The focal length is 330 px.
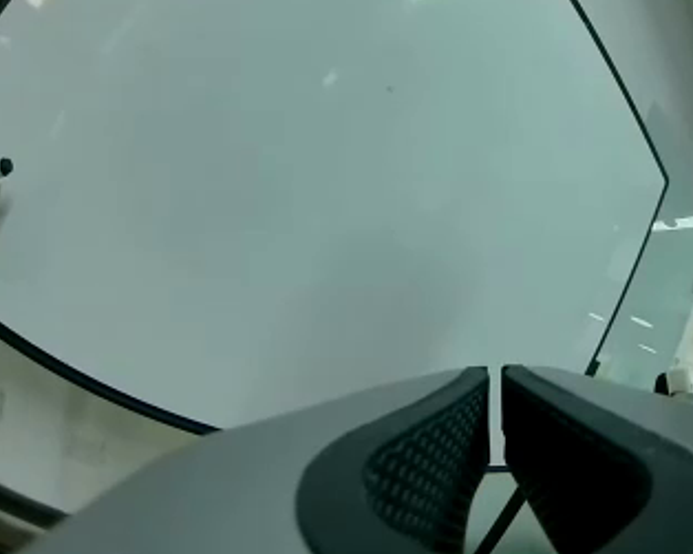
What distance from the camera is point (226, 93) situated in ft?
1.10

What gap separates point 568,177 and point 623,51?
1171 mm

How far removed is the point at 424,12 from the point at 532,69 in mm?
212

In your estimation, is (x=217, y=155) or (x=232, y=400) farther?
(x=232, y=400)

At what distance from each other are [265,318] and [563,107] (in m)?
0.58

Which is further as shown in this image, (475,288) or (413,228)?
(475,288)

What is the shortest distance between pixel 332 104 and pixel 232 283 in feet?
0.74

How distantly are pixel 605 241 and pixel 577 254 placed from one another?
0.11 meters

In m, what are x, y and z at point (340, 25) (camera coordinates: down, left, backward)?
(-0.283, 0.029, -0.335)

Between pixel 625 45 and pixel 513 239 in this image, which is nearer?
pixel 513 239

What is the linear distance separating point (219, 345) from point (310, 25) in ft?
1.22

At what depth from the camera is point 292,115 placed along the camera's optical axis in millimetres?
359

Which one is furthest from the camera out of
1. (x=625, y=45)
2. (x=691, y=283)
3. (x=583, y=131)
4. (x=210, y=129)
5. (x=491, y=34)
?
(x=691, y=283)

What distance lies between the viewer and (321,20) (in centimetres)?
32.9

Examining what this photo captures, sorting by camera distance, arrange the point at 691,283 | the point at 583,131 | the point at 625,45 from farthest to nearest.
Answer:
the point at 691,283 > the point at 625,45 > the point at 583,131

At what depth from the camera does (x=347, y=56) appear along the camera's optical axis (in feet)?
1.15

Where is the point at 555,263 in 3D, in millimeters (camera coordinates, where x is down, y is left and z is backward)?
(-13, -383, -546)

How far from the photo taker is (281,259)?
405 millimetres

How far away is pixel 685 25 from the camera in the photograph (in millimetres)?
952

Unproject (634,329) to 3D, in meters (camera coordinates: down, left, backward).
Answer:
(0.252, -1.008, -0.924)

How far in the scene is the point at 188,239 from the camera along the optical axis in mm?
372

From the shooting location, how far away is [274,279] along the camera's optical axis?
1.344ft

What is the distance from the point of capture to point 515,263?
514 millimetres
